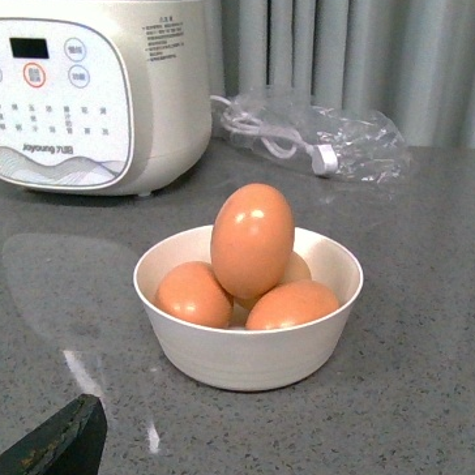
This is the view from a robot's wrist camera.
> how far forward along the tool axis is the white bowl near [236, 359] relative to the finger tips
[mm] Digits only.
115
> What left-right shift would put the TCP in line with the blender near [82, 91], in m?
left by 0.152
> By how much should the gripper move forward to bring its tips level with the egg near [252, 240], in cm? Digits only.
15.8
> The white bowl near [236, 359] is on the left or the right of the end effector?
left
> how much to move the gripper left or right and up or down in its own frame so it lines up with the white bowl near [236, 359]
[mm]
left by 21, down by 74
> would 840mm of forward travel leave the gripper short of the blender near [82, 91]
no
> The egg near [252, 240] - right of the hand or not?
no
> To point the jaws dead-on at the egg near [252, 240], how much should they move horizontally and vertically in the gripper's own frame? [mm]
left by 15, down by 35
